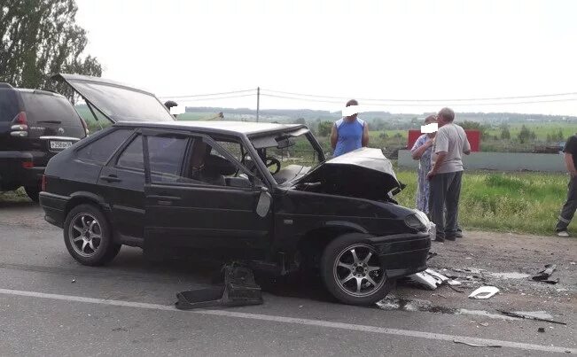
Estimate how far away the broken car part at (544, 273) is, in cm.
635.2
